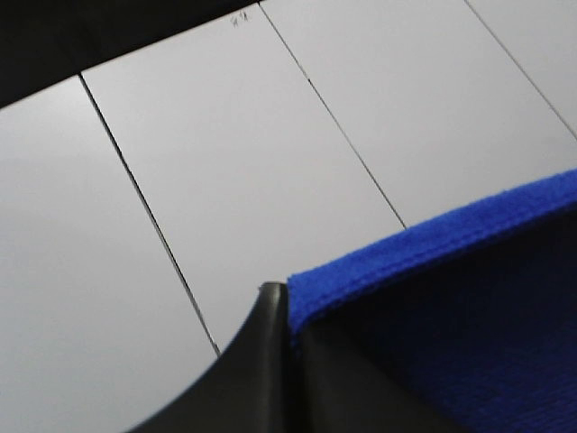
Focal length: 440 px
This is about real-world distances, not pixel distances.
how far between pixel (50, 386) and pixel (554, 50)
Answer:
about 920 mm
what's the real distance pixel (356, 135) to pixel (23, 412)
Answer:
about 589 mm
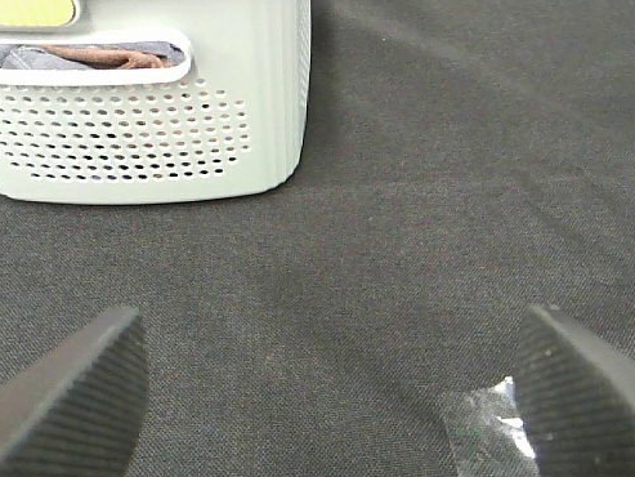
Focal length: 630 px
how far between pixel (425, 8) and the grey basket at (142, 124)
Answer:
about 340 mm
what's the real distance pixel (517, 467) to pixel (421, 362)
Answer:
about 75 mm
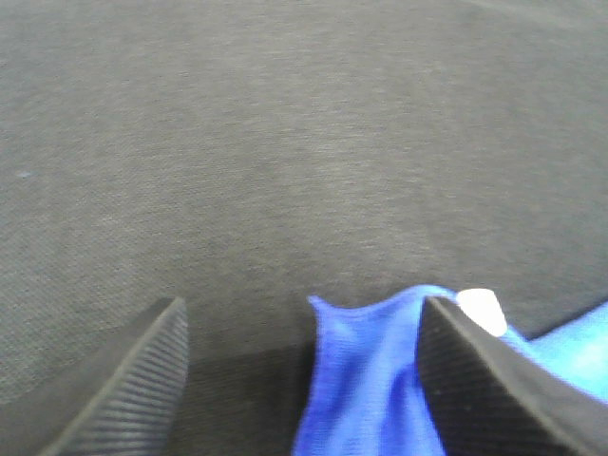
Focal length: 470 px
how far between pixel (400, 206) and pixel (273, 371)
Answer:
about 102 mm
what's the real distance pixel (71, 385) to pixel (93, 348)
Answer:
about 116 mm
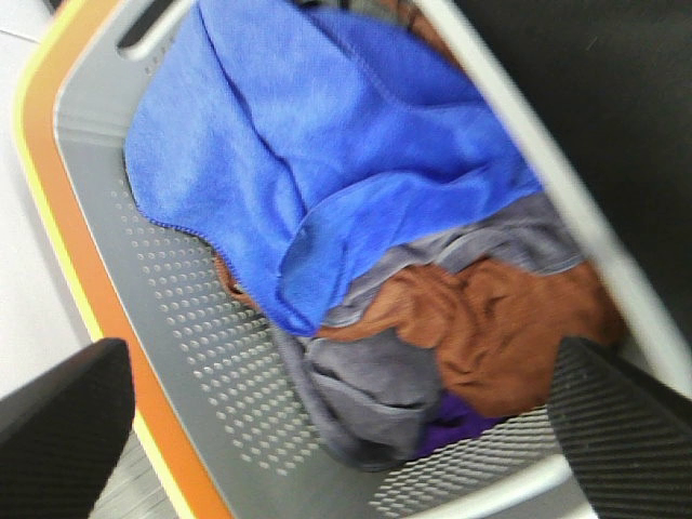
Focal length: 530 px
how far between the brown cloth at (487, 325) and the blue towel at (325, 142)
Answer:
about 164 mm
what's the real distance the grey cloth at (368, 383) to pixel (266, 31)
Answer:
about 250 mm
